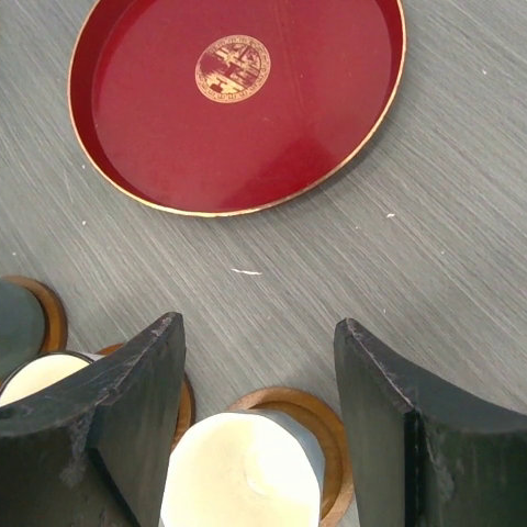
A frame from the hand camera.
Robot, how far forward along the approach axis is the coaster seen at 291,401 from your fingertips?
Estimated 66 mm.
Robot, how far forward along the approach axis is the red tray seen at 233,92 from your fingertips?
Estimated 313 mm.
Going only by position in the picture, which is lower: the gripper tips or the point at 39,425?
The point at 39,425 is lower in the picture.
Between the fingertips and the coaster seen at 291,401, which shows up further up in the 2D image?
In the 2D image, the fingertips appear further up.
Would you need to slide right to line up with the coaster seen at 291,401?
Yes.
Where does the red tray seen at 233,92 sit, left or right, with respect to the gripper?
From what I can see, left.
